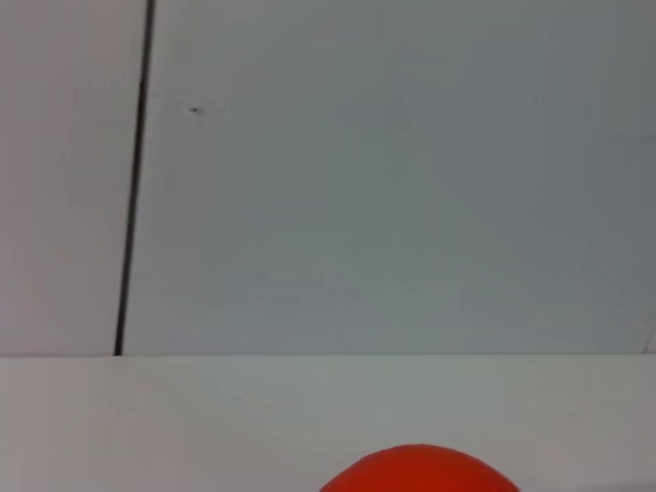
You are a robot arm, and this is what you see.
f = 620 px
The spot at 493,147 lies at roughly 45.3 centimetres from the camera.
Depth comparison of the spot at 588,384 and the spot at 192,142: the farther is the spot at 588,384.
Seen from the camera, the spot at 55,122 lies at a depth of 38.3 centimetres.
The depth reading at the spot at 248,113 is 40.3 centimetres.
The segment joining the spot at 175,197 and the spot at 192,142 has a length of 4.0 centimetres.
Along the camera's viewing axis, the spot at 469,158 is 45.3 centimetres out.
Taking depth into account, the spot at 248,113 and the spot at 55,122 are 11.7 centimetres apart.
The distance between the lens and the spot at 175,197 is 42.0 centimetres.
